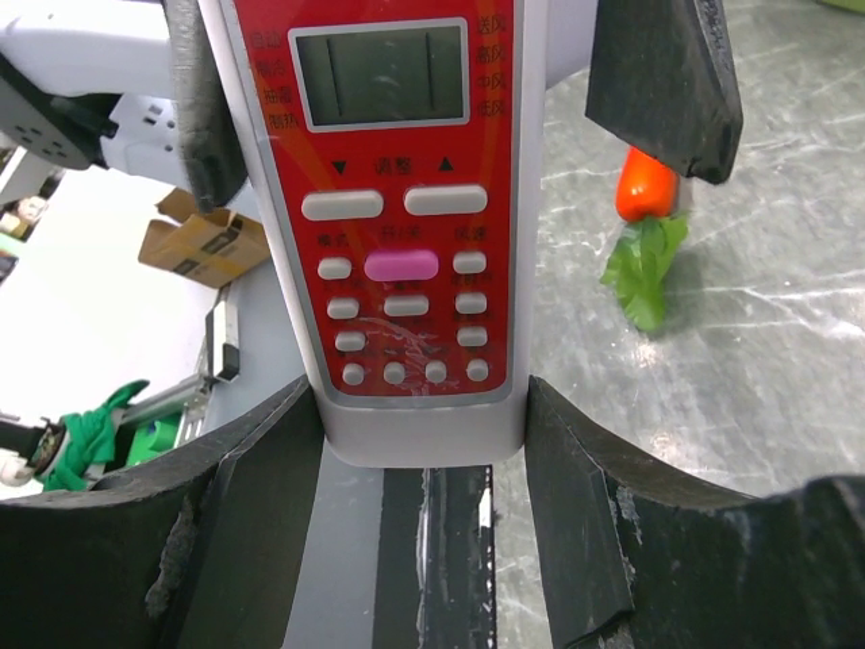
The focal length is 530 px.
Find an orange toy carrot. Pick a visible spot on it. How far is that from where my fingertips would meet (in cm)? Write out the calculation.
Where the fingertips would meet: at (423, 387), depth ~ 14.9 cm
Orange toy carrot: at (646, 189), depth ~ 42.3 cm
Forward = object depth - fingertip depth = 42.3 - 14.9 = 27.4 cm
Right of the fingertips ~ 16.8 cm
Down from the fingertips ~ -12.4 cm
Distance = sqrt(forward**2 + right**2 + down**2) = sqrt(27.4**2 + 16.8**2 + (-12.4)**2) = 34.4 cm
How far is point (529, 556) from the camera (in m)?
0.391
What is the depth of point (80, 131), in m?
0.370
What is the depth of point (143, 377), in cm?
100.7
